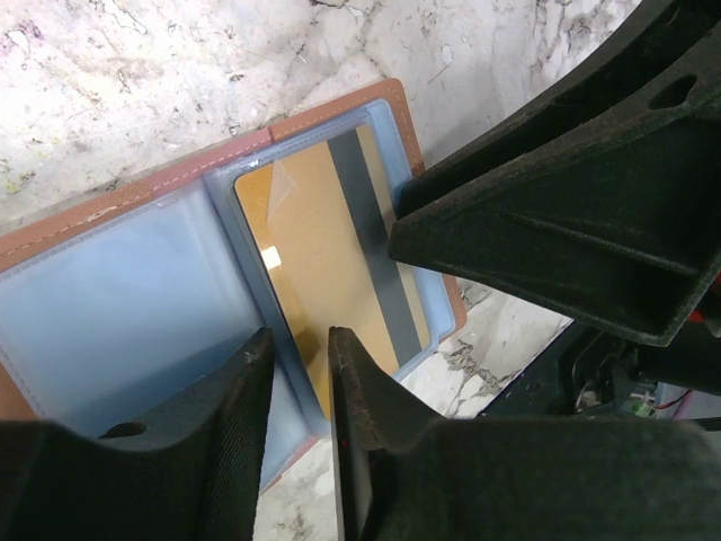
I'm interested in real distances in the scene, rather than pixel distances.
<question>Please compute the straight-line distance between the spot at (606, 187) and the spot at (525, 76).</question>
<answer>approx. 13.2 centimetres</answer>
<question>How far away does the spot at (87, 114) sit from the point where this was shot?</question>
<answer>approx. 11.4 centimetres</answer>
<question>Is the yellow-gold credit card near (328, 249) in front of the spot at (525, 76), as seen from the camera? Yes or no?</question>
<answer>yes</answer>
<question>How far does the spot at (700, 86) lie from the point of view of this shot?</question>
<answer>approx. 10.5 centimetres</answer>
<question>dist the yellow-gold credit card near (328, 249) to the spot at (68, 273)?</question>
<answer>approx. 7.7 centimetres</answer>
